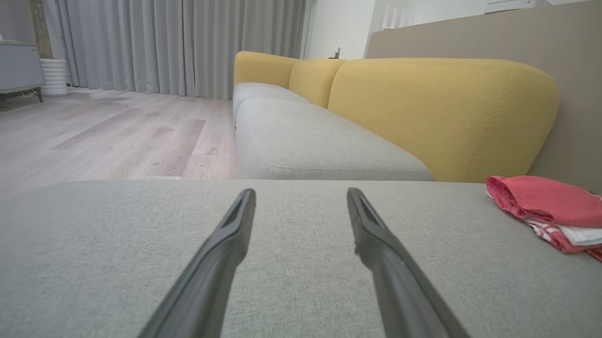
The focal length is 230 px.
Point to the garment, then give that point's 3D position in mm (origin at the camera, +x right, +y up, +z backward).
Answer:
(546, 206), at (372, -43, -330)

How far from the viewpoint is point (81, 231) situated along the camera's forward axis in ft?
0.73

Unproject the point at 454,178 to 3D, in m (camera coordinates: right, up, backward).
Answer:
(0.469, 0.000, -0.691)

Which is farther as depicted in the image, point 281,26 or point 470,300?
point 281,26

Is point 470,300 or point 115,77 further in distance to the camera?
point 115,77

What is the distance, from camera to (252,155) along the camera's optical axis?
632 mm

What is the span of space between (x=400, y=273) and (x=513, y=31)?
1178 millimetres

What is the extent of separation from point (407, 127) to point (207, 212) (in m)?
0.82

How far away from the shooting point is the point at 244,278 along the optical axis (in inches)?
7.57

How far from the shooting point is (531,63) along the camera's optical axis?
2.413ft

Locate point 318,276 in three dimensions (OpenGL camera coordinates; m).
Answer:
(0.016, -0.087, -0.202)

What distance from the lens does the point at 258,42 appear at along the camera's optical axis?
10.628 feet

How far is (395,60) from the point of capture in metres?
1.04

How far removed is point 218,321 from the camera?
65 mm

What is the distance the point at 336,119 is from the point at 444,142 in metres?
0.47

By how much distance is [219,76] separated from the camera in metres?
3.29

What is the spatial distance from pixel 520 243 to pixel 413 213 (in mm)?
139

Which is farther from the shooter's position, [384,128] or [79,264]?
[384,128]

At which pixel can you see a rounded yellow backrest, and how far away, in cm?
(447,108), 71.0 cm
